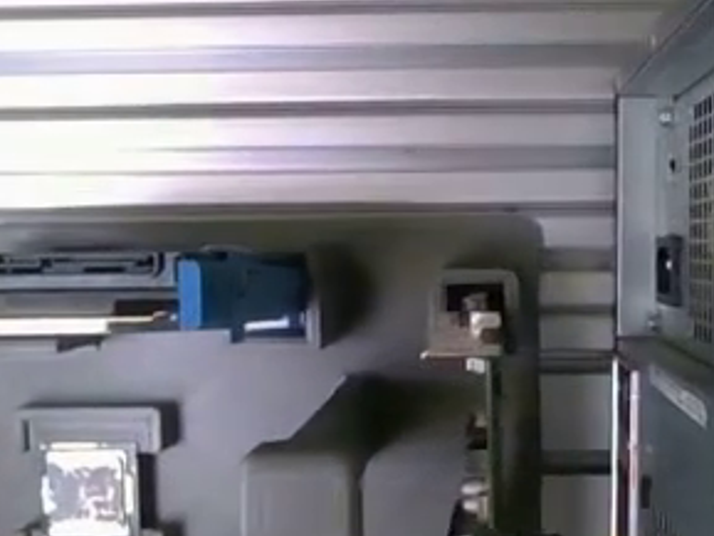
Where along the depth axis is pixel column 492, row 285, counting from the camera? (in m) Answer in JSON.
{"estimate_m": 0.33}
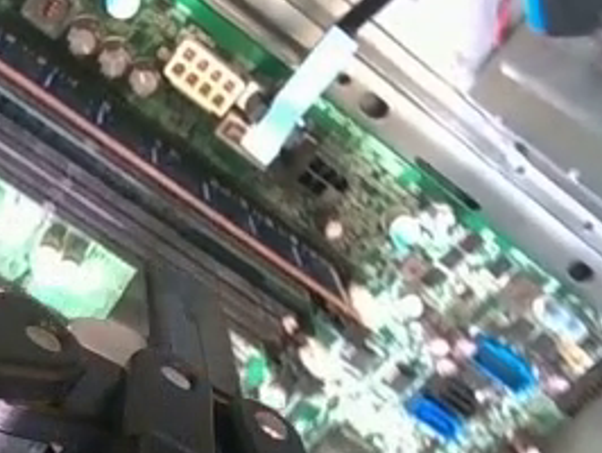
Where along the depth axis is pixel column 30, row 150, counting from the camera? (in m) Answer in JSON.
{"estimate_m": 0.23}
